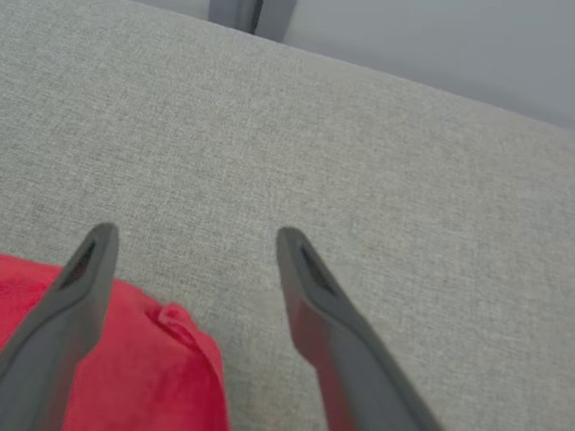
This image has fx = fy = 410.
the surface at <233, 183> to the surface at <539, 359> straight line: 159 mm.
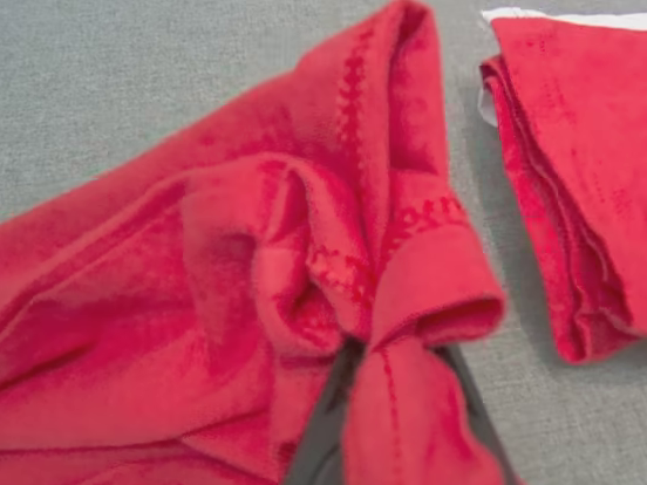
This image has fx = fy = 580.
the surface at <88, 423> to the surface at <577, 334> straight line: 148 mm.
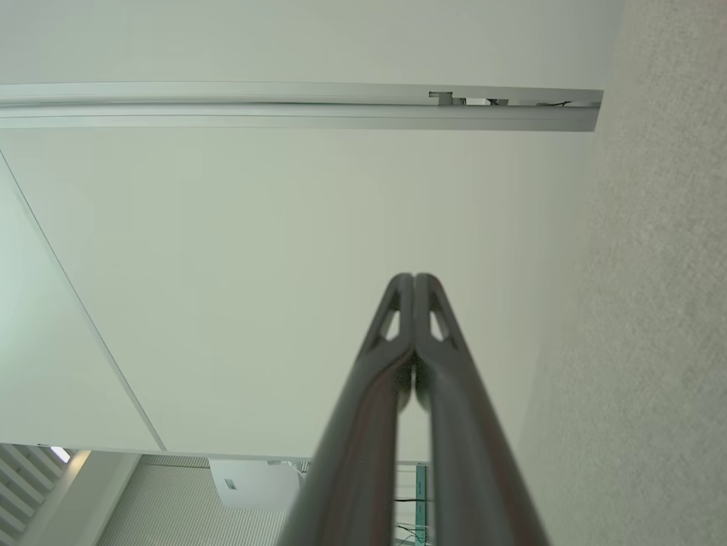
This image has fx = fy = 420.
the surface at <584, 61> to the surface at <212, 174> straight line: 611 mm.
